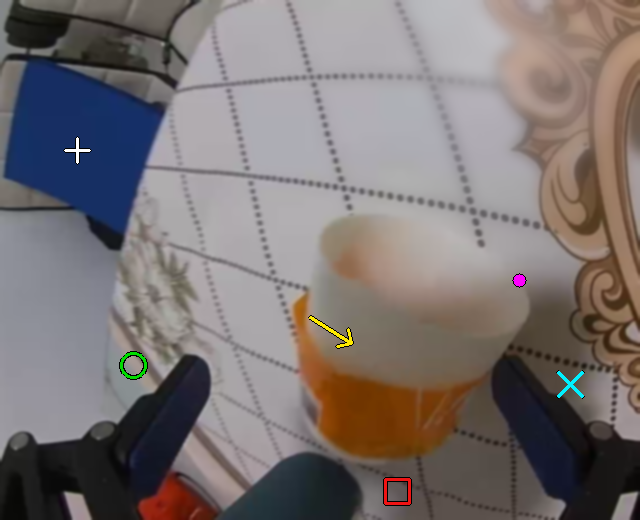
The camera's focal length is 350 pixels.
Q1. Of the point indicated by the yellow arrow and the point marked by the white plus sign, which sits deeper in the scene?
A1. the point marked by the white plus sign

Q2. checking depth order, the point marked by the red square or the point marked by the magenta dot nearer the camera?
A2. the point marked by the magenta dot

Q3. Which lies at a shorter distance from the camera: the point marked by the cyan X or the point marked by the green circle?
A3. the point marked by the cyan X

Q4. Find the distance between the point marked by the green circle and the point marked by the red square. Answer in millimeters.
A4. 309 millimeters

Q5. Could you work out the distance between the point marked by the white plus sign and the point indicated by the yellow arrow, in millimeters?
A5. 758 millimeters

